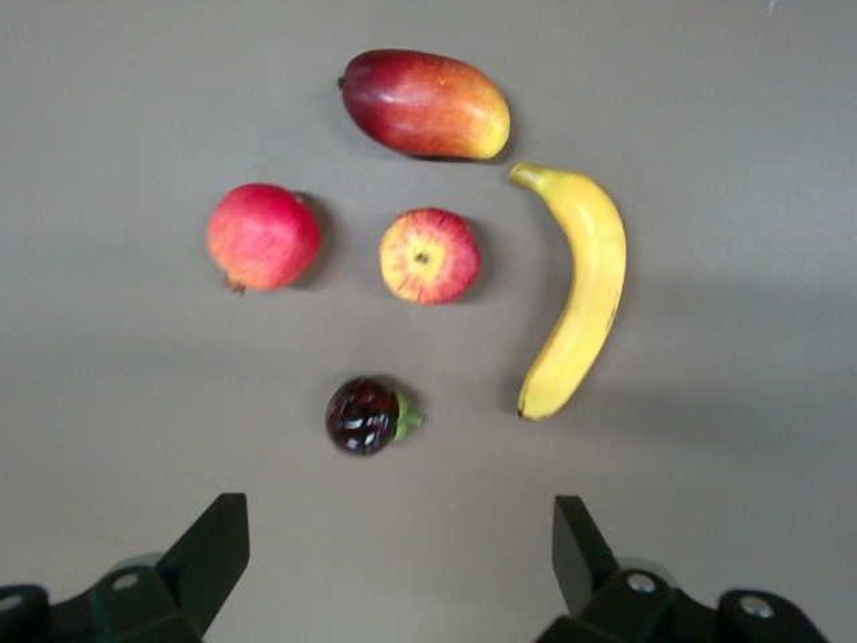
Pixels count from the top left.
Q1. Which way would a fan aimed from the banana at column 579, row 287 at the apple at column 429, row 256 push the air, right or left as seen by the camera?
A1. Left.

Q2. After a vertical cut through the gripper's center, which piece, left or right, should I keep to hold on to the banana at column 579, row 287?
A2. Right.

